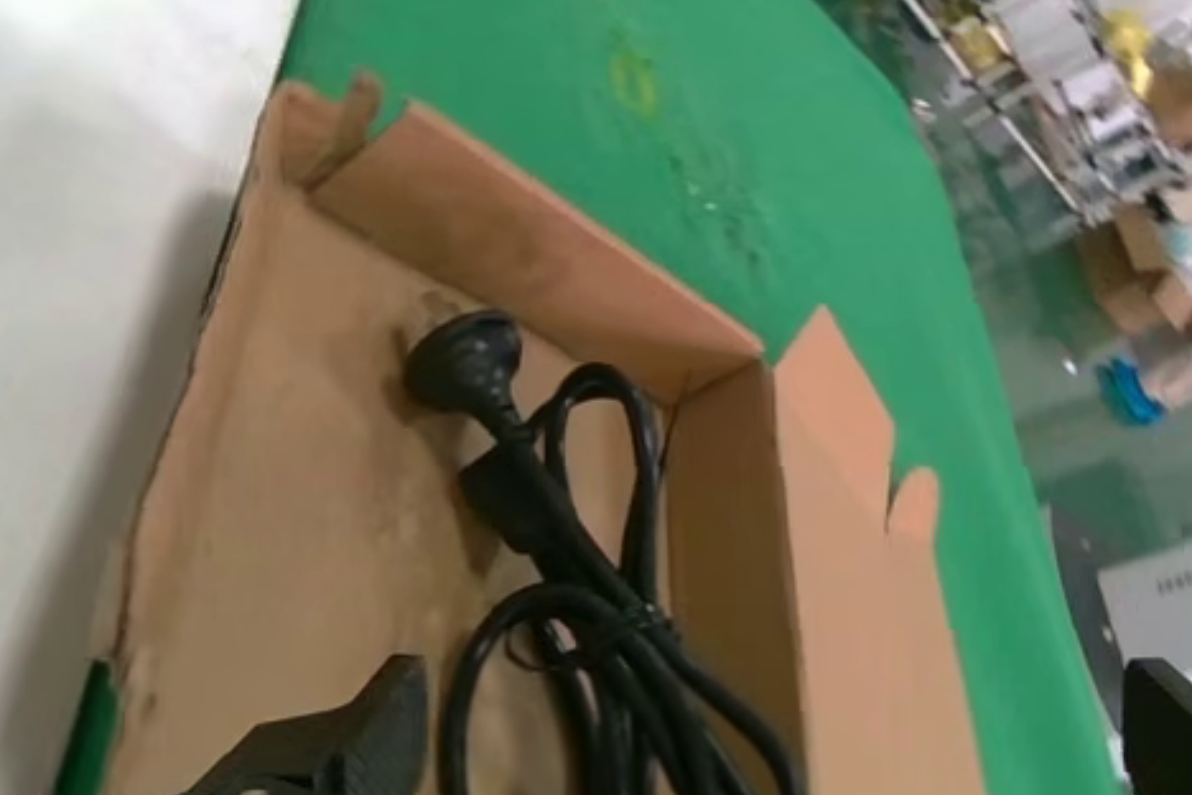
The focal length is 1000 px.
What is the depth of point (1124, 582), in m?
2.243
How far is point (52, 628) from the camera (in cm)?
21.0
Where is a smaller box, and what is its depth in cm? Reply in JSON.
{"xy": [1134, 281], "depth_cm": 509.2}
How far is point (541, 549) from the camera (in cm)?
29.1
